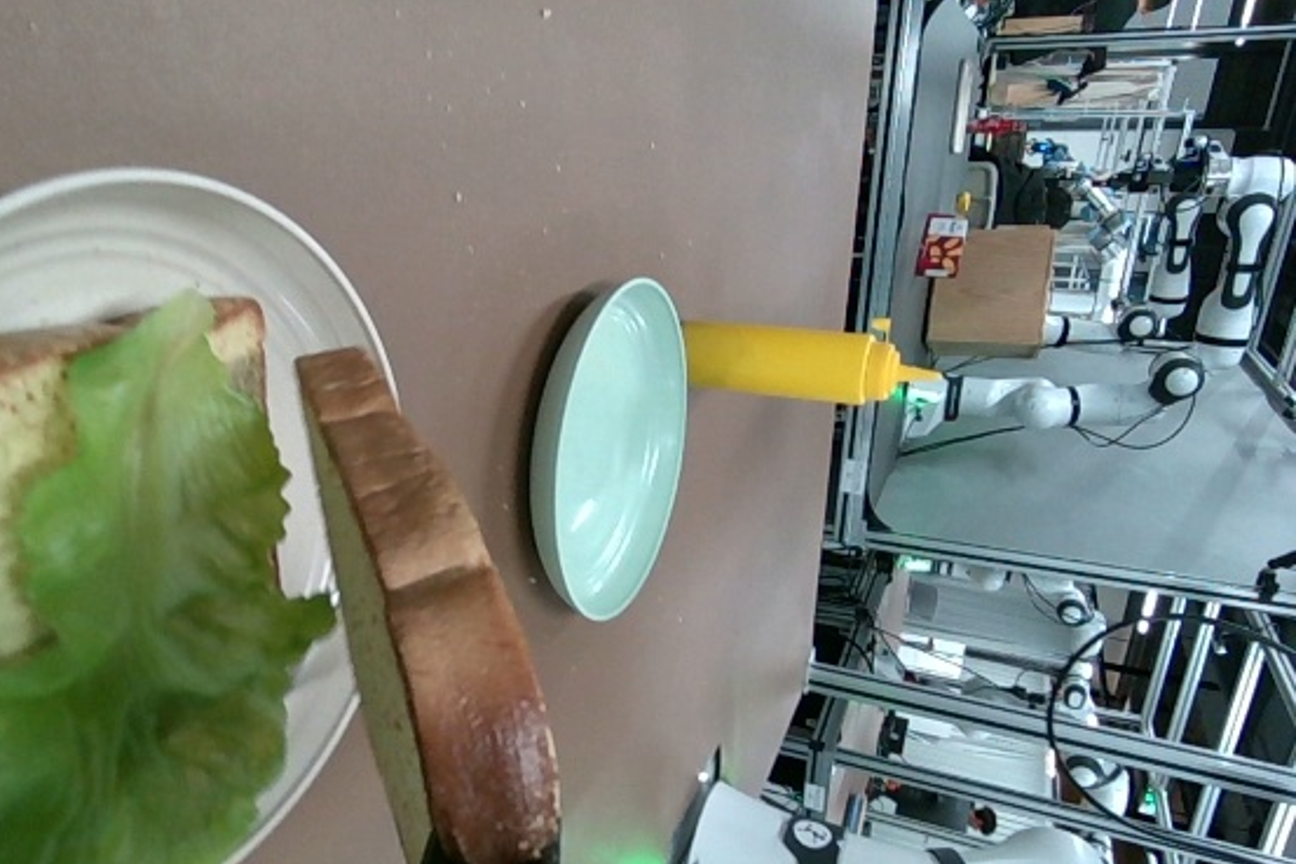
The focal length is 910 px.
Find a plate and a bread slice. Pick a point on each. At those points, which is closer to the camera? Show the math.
Plate: at (610, 424), depth ≈ 55.8 cm
Bread slice: at (448, 694), depth ≈ 12.0 cm
Comparison: 12.0 < 55.8
Closer to the camera: bread slice
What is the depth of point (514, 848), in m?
0.12
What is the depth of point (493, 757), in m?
0.12
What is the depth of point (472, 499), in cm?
43.0
